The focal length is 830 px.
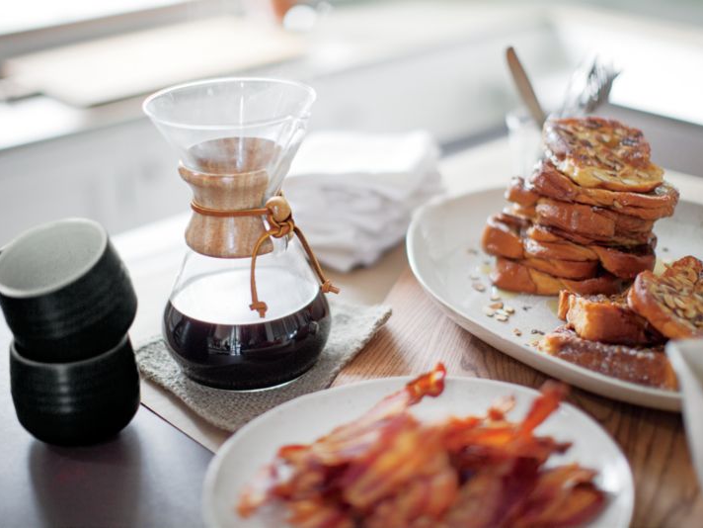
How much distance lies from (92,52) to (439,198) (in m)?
1.53

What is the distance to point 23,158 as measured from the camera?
2040 mm

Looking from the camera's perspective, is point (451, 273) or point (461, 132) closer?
point (451, 273)

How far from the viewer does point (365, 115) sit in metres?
2.84

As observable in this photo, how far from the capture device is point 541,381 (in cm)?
98

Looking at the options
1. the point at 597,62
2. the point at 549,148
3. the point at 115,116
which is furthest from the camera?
the point at 115,116

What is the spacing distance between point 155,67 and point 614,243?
5.36 feet

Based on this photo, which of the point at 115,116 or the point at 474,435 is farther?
the point at 115,116

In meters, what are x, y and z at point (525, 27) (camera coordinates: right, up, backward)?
(0.69, 0.94, -3.29)

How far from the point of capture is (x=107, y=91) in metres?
2.23

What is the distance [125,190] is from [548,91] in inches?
51.7

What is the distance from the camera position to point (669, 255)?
4.13 feet

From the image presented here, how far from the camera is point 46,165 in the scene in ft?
6.88

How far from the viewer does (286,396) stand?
962 millimetres

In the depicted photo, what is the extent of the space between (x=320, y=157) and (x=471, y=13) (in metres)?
2.13

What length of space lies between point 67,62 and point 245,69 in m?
0.53

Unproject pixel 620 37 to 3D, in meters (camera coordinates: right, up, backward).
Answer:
(1.00, 0.84, -3.07)

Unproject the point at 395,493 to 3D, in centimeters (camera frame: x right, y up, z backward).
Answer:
(4, -18, -66)

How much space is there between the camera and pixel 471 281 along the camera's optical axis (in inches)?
48.6

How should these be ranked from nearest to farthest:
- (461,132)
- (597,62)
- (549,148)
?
1. (549,148)
2. (597,62)
3. (461,132)

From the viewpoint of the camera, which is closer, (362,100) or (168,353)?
(168,353)

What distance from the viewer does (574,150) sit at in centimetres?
119

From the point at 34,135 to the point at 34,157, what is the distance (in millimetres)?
54
